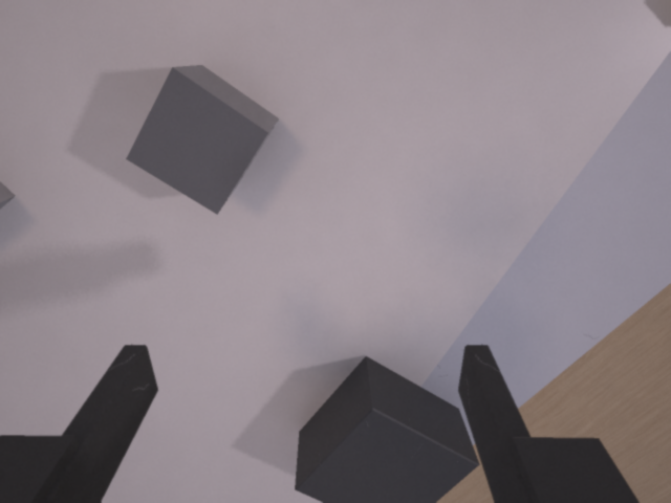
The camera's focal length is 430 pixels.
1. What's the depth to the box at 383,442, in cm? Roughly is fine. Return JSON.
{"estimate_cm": 23}
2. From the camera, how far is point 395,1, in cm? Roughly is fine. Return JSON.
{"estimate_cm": 18}
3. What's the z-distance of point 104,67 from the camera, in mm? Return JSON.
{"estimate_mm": 192}
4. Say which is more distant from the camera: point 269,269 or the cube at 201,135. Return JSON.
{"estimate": "point 269,269"}
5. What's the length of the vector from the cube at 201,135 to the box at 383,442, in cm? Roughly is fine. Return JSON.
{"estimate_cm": 18}
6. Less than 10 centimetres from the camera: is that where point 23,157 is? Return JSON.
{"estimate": false}
